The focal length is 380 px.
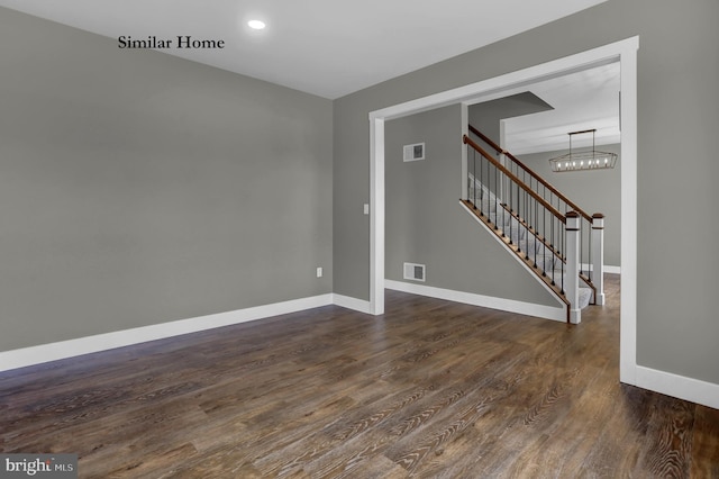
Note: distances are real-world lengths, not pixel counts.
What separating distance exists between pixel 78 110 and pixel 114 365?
201 centimetres

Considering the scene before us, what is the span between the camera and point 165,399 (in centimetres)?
231

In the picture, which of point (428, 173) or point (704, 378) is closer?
point (704, 378)

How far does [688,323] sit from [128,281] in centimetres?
411

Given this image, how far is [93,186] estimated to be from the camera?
3090 mm

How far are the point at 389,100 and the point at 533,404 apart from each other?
317 cm

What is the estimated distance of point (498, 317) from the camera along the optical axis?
13.9 ft

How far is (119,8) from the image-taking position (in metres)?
2.71

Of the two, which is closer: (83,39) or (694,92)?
(694,92)

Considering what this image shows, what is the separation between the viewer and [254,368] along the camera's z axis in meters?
2.81

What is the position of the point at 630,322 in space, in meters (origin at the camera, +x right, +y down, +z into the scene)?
(1.80, 0.55, 2.52)

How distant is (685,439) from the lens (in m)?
1.88

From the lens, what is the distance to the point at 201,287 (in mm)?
3736

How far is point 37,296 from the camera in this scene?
2850 mm

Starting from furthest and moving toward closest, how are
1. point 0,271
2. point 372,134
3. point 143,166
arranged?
point 372,134, point 143,166, point 0,271

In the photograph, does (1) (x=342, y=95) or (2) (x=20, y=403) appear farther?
(1) (x=342, y=95)

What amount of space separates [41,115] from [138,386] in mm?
2140

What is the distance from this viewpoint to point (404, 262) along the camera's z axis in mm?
5828

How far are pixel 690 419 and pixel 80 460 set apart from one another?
3077 millimetres

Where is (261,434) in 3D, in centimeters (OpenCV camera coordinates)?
(-50, 99, 193)

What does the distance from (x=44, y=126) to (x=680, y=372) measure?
469 centimetres

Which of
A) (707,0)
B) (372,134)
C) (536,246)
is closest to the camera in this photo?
(707,0)

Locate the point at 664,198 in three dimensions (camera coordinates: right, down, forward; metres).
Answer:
(1.91, -0.26, 2.38)
